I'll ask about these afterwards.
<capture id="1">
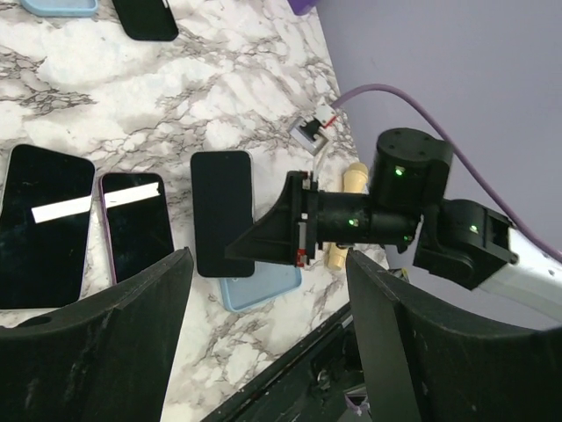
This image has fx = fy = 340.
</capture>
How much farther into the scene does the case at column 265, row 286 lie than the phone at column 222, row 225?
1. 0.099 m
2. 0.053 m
1
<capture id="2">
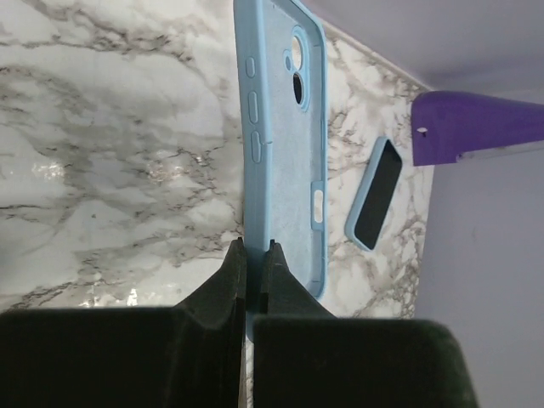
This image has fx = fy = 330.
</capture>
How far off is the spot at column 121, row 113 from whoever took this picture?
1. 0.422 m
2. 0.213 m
2
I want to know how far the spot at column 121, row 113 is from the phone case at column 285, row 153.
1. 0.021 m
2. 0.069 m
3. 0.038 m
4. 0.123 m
4
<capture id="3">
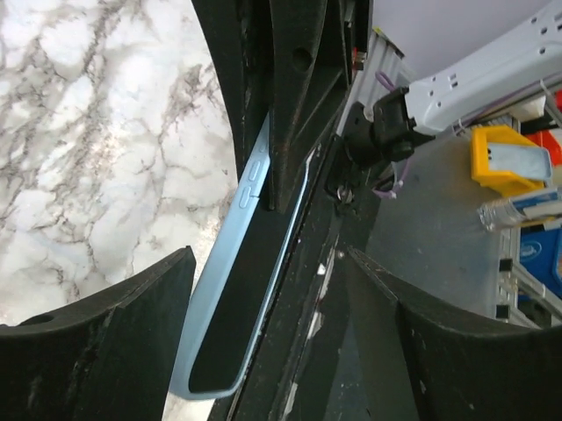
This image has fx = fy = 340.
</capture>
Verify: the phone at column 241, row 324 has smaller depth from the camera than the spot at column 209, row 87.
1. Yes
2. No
1
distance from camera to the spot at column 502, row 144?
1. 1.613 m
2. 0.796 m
2
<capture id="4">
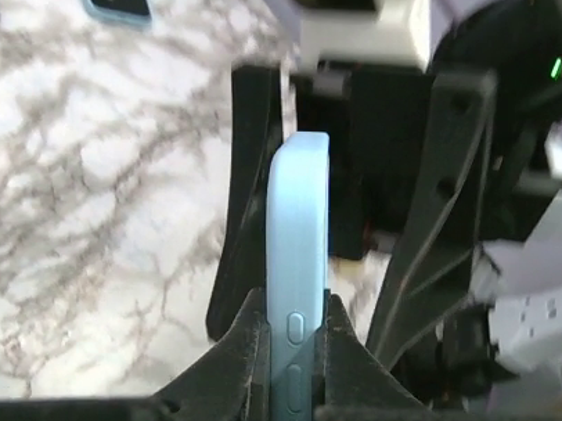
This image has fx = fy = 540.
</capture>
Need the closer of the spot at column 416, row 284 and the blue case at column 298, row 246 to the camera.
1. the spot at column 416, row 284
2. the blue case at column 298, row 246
2
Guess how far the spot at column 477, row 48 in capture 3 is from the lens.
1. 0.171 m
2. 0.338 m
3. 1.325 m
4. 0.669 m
4
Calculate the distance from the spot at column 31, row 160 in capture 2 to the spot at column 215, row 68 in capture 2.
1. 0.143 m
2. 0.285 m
1
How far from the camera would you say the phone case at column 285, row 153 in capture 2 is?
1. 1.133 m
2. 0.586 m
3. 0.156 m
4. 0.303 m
3
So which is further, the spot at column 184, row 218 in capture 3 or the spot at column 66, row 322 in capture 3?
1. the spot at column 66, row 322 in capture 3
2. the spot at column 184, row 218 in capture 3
2
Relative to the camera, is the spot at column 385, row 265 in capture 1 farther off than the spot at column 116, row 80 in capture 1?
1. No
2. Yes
2
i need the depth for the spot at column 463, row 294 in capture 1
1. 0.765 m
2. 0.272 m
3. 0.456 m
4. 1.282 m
1
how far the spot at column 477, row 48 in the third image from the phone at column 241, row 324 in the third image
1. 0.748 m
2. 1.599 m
1
